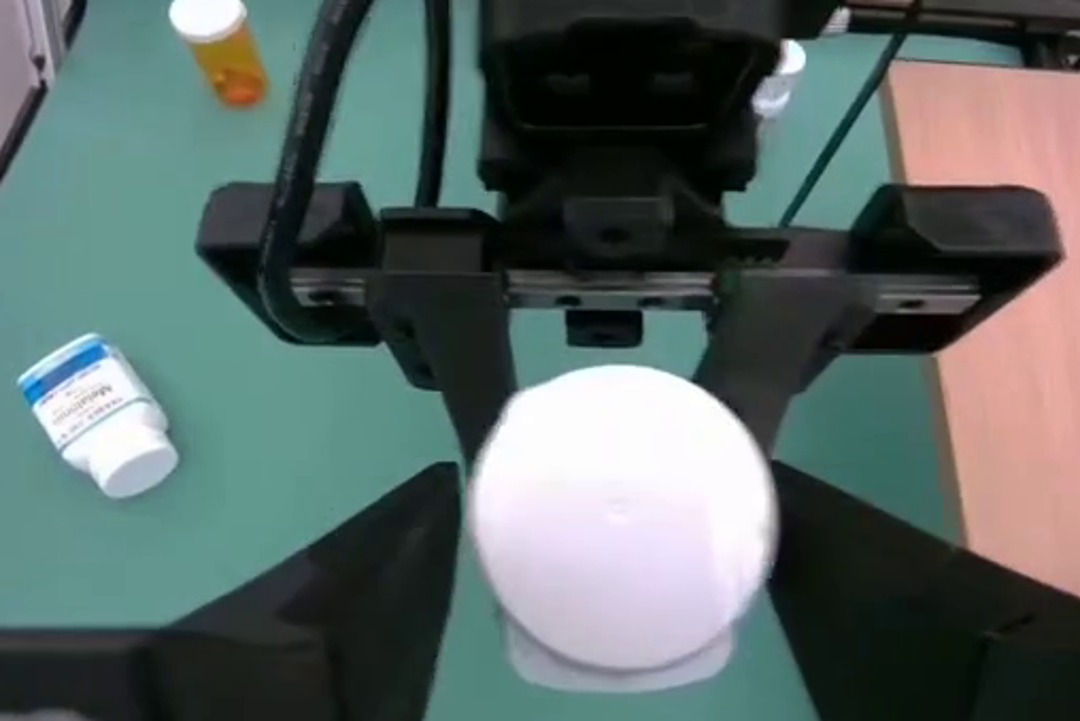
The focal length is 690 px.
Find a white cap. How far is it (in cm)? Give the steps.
Position in the image: (621, 507)
Endpoints: (622, 366), (622, 690)
Apparent span = 690 - 366 = 324 px
Physical span ≈ 4.1 cm
Distance from the camera = focal length · physical span / apparent span = 690 · 4.1 / 324 = 8.7 cm
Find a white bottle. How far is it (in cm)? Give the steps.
Position in the image: (100, 417)
Endpoints: (56, 352), (150, 488)
Apparent span = √((150 - 56)² + (488 - 352)²) = 165 px
Physical span ≈ 8.9 cm
Distance from the camera = focal length · physical span / apparent span = 690 · 8.9 / 165 = 37.2 cm
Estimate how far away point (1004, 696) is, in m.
0.055
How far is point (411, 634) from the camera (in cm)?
7.9
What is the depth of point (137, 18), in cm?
51.2
